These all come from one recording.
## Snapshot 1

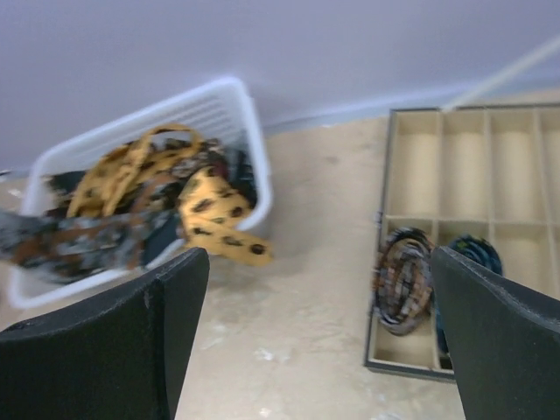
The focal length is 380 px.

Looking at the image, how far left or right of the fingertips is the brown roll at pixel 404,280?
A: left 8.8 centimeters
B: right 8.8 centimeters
B: right 8.8 centimeters
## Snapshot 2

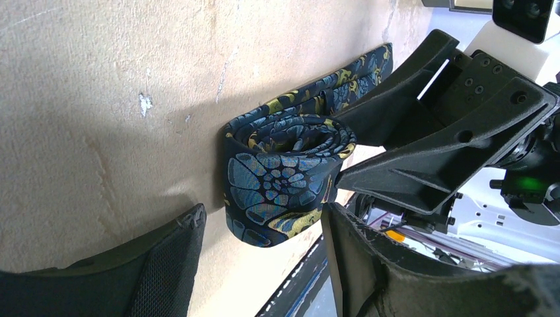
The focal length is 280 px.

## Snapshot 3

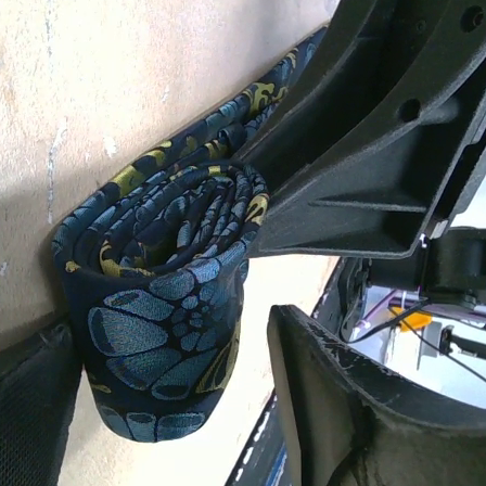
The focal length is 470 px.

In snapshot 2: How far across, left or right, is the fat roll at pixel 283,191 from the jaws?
right 0.8 centimeters
